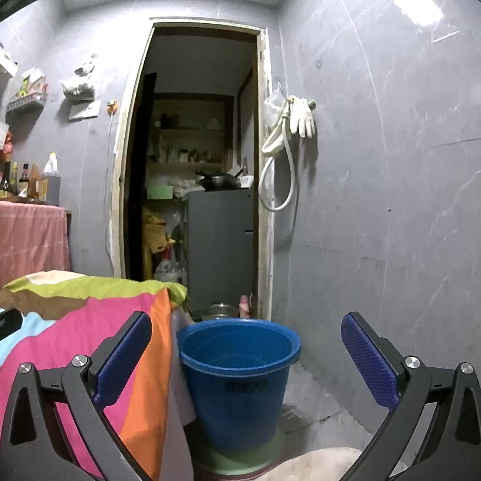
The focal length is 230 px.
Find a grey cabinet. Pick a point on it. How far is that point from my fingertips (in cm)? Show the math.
Where the fingertips would meet: at (245, 309), depth ≈ 12.9 cm
Grey cabinet: at (222, 248), depth ≈ 140.3 cm
Forward = object depth - fingertip depth = 140.3 - 12.9 = 127.4 cm
Right of the fingertips ≈ -13.2 cm
Down from the fingertips ≈ -2.5 cm
Total distance = √(forward² + right² + down²) = √(127.4² + (-13.2)² + (-2.5)²) = 128.1 cm
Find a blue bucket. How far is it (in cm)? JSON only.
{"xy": [240, 374], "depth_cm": 32.3}
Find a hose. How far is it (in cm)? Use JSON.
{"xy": [287, 145], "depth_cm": 89.9}
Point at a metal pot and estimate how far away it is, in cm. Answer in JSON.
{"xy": [220, 311], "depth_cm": 135.7}
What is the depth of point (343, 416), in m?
0.577
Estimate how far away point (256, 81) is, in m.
1.053
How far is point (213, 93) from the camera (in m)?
2.066
